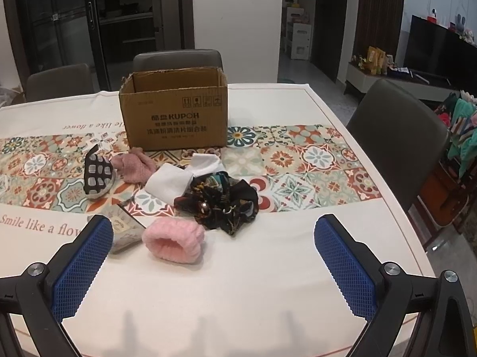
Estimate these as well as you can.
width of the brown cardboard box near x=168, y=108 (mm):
228
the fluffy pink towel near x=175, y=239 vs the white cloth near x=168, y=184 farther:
white cloth
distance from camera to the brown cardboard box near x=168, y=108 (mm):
504
